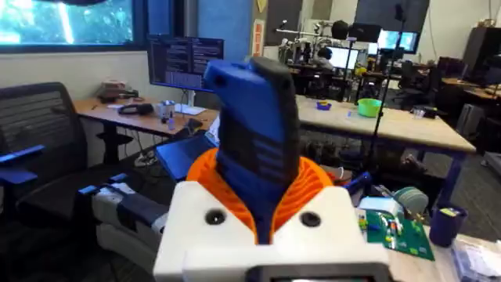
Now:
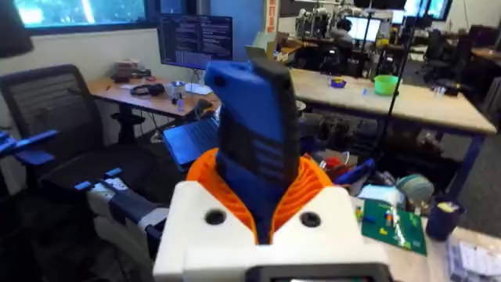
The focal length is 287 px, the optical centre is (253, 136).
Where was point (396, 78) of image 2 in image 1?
[378, 101]
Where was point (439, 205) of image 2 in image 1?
[441, 210]
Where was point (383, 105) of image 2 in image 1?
[368, 125]
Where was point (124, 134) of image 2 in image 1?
[108, 155]
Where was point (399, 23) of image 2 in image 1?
[374, 54]
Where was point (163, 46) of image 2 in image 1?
[152, 67]
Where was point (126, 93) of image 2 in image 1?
[113, 112]
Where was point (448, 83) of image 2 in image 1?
[426, 107]
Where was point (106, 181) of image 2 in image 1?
[112, 185]
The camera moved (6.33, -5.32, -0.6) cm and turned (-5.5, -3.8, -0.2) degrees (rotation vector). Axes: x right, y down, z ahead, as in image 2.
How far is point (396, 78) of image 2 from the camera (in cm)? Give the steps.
In image 1: (378, 101)
Lens distortion: small
Without the rotation = (378, 101) rotated by (5.5, 3.8, 0.2) degrees = (404, 71)
Shift in x = 404 - 396 = 8 px, too small to triangulate
Estimated depth ≈ 248.0 cm
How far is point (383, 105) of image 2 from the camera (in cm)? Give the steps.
In image 1: (368, 125)
Lens distortion: small
Without the rotation = (368, 125) rotated by (5.5, 3.8, 0.2) degrees = (392, 97)
Shift in x = 392 - 383 = 9 px, too small to triangulate
Estimated depth ≈ 212.9 cm
